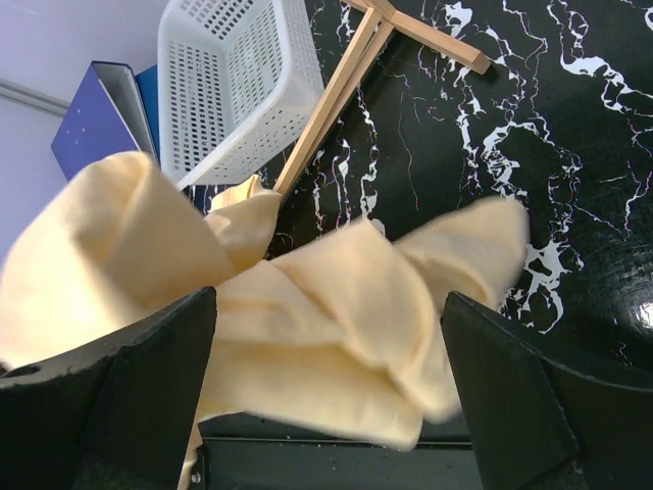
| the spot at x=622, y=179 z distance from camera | 28.0 cm. |
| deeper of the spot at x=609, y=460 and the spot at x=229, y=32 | The spot at x=229, y=32. |
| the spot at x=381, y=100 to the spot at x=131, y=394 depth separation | 35.5 cm. |
